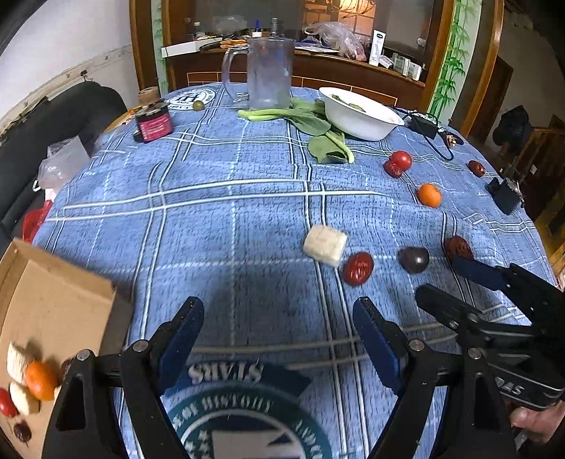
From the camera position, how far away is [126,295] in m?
0.146

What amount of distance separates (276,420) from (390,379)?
8.9 cm

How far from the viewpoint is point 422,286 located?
0.123 metres

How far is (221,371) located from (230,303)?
0.052m

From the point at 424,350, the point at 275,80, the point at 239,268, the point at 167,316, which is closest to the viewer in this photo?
the point at 424,350

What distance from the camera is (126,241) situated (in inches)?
7.06

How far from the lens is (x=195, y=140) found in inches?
11.34

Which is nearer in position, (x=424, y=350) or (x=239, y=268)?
(x=424, y=350)

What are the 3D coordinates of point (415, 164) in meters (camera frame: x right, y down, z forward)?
(0.219, -0.109, 0.311)

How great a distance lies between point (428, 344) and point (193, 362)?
184 millimetres

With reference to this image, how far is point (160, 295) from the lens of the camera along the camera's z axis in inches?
5.94

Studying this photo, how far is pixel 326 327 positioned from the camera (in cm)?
14.8

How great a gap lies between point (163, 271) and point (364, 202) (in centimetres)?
19.3

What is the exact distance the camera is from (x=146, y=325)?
13.4 cm

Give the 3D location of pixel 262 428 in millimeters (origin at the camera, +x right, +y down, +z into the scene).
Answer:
(-12, 126, 99)

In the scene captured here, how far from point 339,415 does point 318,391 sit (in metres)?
0.025

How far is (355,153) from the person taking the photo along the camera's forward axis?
0.302 meters

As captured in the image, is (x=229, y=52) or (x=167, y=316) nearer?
(x=167, y=316)

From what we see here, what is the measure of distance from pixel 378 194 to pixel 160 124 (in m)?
0.324

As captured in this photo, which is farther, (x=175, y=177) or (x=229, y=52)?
(x=229, y=52)

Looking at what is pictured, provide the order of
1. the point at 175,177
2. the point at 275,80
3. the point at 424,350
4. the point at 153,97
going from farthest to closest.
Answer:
the point at 275,80, the point at 153,97, the point at 175,177, the point at 424,350

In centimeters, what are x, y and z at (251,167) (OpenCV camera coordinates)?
(-3.2, -6.6, 22.6)

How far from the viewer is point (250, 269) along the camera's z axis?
174 mm
